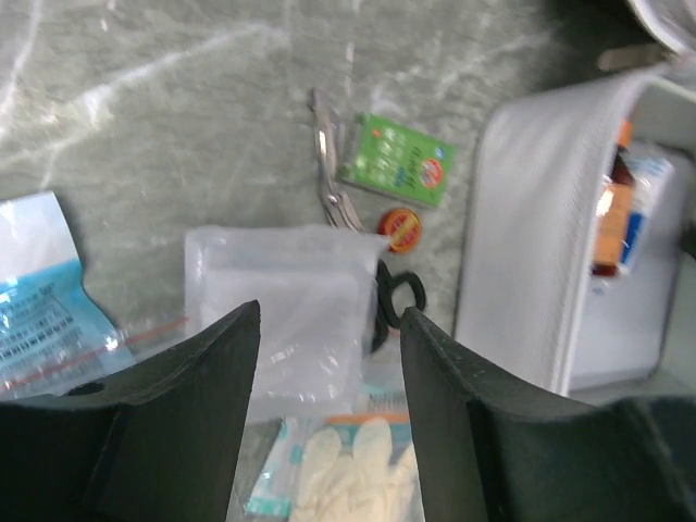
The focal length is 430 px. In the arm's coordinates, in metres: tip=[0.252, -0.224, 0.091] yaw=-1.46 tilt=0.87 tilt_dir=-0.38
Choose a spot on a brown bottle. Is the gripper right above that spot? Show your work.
Brown bottle: at (617, 196)
Where the gripper would land: (273, 284)
Offset right in the picture ≈ 0.204 m
Offset up in the picture ≈ 0.045 m
Picture right, in the arm's axes = (cos(yaw), sin(yaw)) = (cos(-1.46), sin(-1.46)) = (0.111, -0.994)
Picture up, in the arm's axes = (-sin(yaw), cos(yaw)) = (0.994, 0.111)
Move = offset right × picture right + offset up × picture up = 0.204 × (0.111, -0.994) + 0.045 × (0.994, 0.111) = (0.067, -0.198) m
Goal = tip + move = (0.252, -0.224) + (0.067, -0.198) = (0.319, -0.422) m
Distance to move = √(0.067² + (-0.198)²) = 0.209 m
Lined up (within 0.02 m)? 0.209 ≥ 0.02, so no
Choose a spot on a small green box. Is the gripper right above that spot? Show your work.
Small green box: at (399, 162)
Where the gripper would land: (273, 284)
Offset right in the picture ≈ 0.068 m
Offset up in the picture ≈ 0.060 m
Picture right, in the arm's axes = (cos(yaw), sin(yaw)) = (cos(-1.46), sin(-1.46)) = (0.111, -0.994)
Picture up, in the arm's axes = (-sin(yaw), cos(yaw)) = (0.994, 0.111)
Move = offset right × picture right + offset up × picture up = 0.068 × (0.111, -0.994) + 0.060 × (0.994, 0.111) = (0.067, -0.061) m
Goal = tip + move = (0.252, -0.224) + (0.067, -0.061) = (0.319, -0.285) m
Distance to move = √(0.067² + (-0.061)²) = 0.091 m
Lined up (within 0.02 m)? 0.091 ≥ 0.02, so no
